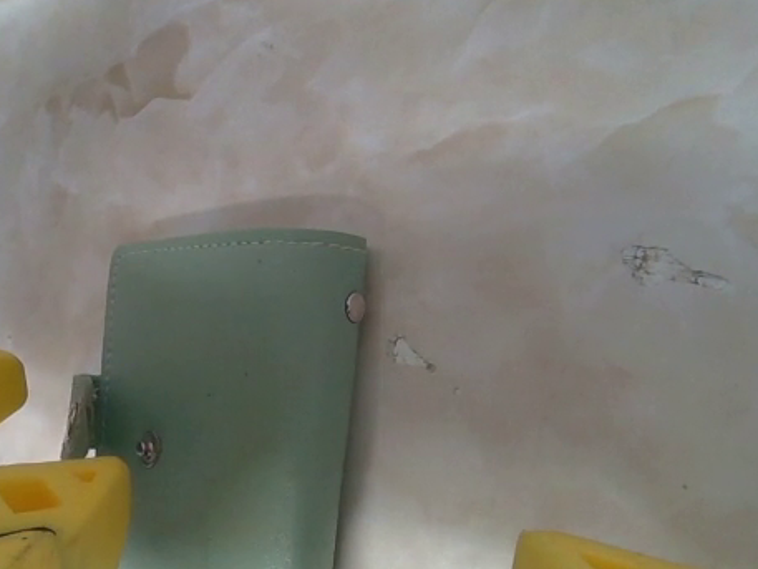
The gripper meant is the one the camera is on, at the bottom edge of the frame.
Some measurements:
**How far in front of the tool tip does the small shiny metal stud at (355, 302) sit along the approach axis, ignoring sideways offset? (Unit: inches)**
That'd be 2.5 inches.

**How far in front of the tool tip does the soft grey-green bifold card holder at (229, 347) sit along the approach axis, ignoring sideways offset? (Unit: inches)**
That'd be 2.6 inches.

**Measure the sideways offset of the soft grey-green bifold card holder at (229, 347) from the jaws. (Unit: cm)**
Looks like 1.3 centimeters to the left.

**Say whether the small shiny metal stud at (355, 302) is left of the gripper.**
no

